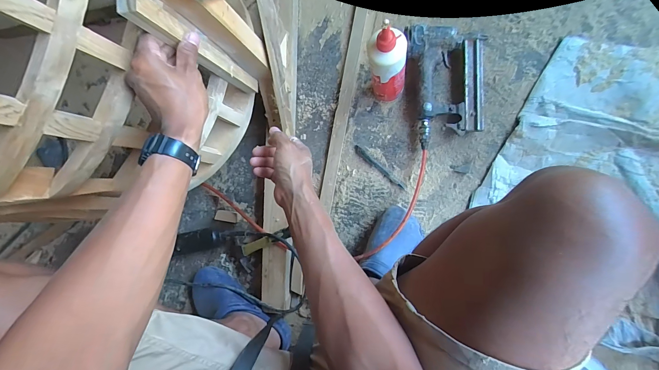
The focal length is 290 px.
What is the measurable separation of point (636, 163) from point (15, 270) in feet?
3.26

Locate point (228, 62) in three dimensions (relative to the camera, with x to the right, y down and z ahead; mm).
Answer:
(-159, -192, 460)

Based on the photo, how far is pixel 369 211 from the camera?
2.113ft

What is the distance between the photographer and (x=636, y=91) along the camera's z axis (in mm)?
569

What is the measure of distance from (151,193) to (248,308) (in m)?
0.41

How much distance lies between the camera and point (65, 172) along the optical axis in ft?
1.16

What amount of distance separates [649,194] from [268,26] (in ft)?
2.50

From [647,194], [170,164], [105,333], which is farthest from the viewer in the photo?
[647,194]

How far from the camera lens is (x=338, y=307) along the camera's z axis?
309 millimetres

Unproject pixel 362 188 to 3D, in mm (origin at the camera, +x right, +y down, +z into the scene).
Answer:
(73, 7, 651)

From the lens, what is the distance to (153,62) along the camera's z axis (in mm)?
321

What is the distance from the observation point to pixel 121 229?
0.27 m

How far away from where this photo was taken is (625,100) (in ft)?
1.88

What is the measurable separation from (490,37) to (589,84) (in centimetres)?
21.4

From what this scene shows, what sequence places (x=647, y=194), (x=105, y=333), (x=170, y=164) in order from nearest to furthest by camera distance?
(x=105, y=333) < (x=170, y=164) < (x=647, y=194)

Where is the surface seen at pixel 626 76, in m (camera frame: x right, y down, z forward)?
(0.577, -0.211, 0.572)

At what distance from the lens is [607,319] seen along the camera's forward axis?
212 millimetres

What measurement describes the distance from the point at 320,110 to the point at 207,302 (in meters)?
0.49

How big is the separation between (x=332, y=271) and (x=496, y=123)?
1.623 ft

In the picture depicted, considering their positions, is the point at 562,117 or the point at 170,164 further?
the point at 562,117

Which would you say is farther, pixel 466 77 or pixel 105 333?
pixel 466 77

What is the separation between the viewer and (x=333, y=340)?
11.90 inches

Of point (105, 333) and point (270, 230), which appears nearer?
point (105, 333)
